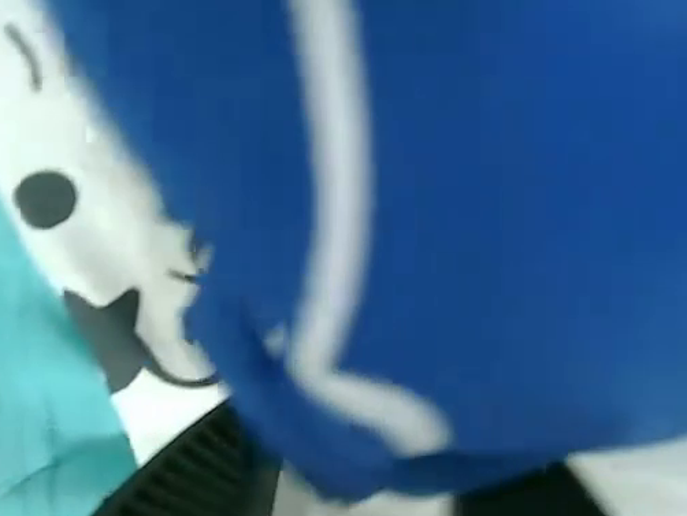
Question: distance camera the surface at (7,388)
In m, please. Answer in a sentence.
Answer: The range from the camera to the surface at (7,388) is 0.153 m.

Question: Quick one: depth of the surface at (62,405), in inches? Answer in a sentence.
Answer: Looking through the camera, the surface at (62,405) is about 6.1 in away.

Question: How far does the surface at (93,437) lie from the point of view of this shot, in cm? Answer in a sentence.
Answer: Relative to the camera, the surface at (93,437) sits at a depth of 15.7 cm.

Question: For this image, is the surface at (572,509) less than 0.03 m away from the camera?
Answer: No.

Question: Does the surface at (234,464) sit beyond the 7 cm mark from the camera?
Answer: Yes.

